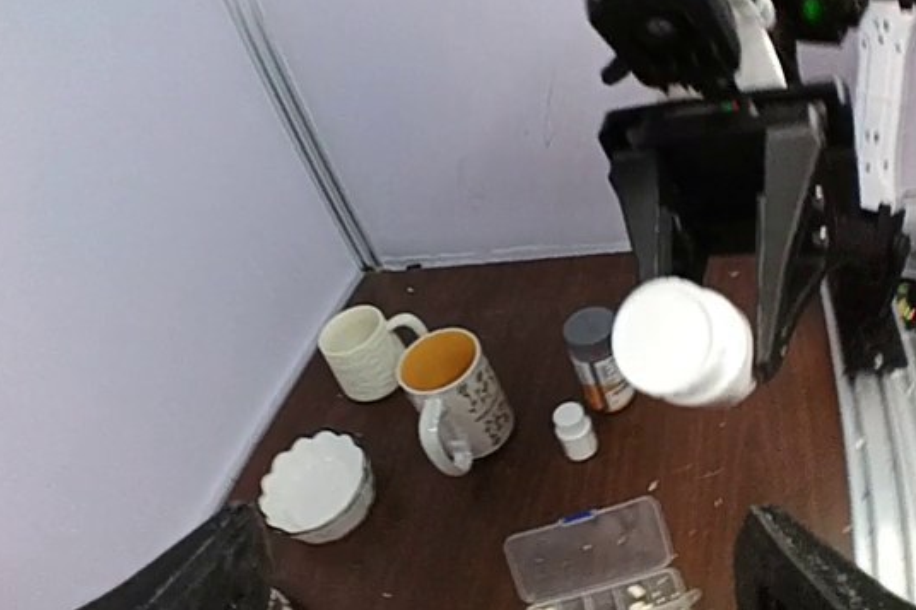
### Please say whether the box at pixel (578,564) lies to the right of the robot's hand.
Yes

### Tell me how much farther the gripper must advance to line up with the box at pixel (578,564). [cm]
21.5 centimetres forward.

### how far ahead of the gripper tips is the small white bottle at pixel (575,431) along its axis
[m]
Looks like 0.339 metres.

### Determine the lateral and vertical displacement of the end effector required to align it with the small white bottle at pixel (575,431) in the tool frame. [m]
Move the gripper 0.068 metres to the right and 0.283 metres down.

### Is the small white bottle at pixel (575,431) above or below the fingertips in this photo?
In the photo, the small white bottle at pixel (575,431) is above the fingertips.

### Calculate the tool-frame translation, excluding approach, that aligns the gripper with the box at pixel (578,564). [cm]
The alignment correction needed for the box at pixel (578,564) in gripper coordinates is 6.3 centimetres to the right and 32.4 centimetres down.

